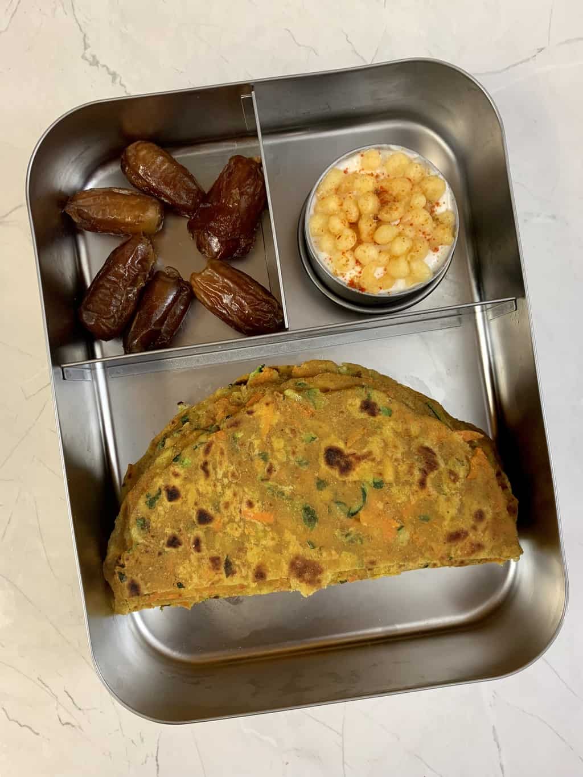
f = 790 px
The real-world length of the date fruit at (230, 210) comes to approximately 4 cm.
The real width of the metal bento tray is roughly 19 cm.
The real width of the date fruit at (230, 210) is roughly 2 cm.
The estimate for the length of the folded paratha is 14 cm.
